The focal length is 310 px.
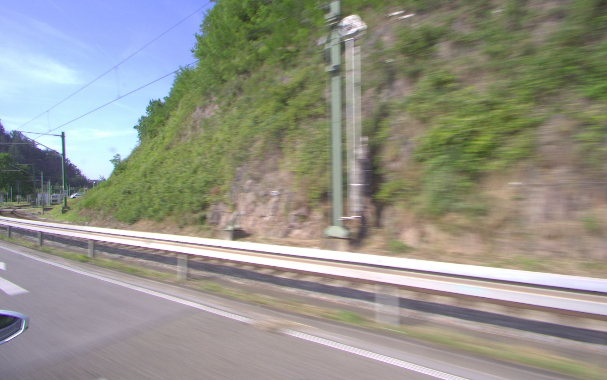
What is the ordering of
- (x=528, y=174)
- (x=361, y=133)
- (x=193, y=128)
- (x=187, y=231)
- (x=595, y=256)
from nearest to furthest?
(x=595, y=256), (x=528, y=174), (x=361, y=133), (x=187, y=231), (x=193, y=128)

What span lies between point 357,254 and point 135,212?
15215 mm

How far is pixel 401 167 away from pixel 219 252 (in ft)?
21.9

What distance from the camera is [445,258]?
8.42m

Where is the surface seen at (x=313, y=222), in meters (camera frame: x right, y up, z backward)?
(0.36, -0.97, -11.62)

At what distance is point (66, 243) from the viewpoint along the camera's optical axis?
1125 centimetres

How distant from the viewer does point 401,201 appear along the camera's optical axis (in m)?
9.84

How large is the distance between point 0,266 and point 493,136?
12.6 meters

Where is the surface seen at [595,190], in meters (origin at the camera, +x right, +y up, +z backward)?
(7.00, 0.11, -7.47)

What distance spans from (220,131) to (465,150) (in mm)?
14322

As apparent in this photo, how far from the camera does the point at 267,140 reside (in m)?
14.8

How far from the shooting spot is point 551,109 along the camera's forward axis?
8.12 meters

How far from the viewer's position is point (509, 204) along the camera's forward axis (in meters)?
8.04

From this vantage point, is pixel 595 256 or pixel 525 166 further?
pixel 525 166

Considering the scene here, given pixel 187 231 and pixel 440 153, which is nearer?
pixel 440 153

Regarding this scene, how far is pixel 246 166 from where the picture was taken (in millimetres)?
14730

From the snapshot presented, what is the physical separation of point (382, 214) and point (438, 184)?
2.05 m

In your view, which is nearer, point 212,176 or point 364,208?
point 364,208

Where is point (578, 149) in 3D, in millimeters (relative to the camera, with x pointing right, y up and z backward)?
(6667, 1082, -7551)

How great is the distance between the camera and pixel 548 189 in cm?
781

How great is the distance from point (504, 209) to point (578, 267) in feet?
6.18

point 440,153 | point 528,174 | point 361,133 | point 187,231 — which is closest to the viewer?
point 528,174

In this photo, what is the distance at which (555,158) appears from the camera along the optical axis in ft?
25.6
